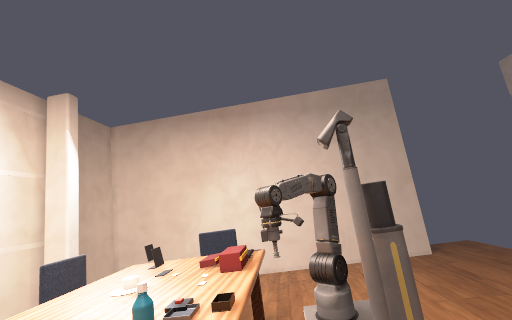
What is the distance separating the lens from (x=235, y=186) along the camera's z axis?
4.461 metres

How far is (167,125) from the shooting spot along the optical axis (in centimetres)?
481.3

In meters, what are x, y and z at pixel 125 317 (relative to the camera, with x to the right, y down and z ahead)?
(-0.591, 0.714, 1.105)

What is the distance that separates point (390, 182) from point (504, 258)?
1663mm

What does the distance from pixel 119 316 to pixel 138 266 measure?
4.390 feet

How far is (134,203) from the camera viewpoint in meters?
4.617

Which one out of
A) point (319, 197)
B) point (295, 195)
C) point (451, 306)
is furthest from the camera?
point (451, 306)

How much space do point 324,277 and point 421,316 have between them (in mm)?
330

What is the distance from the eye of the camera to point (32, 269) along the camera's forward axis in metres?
3.050

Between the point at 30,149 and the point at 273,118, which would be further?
the point at 273,118

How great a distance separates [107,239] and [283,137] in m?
3.682

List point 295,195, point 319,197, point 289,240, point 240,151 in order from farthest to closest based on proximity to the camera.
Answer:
1. point 240,151
2. point 289,240
3. point 319,197
4. point 295,195

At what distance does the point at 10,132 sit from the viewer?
3.045 meters

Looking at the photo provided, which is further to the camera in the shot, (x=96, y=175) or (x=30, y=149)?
(x=96, y=175)

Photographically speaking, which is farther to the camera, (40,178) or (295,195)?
(40,178)

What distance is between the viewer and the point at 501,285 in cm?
251.7

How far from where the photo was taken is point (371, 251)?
80.9 centimetres

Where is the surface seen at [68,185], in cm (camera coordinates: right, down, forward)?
(-249.1, 33.9, 324.0)

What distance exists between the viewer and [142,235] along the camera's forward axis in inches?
177.02

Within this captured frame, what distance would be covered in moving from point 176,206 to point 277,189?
160.64 inches

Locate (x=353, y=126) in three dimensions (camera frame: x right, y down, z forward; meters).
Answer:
(1.763, -0.606, 4.411)

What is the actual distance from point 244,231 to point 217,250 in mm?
1210

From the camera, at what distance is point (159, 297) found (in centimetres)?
132.0
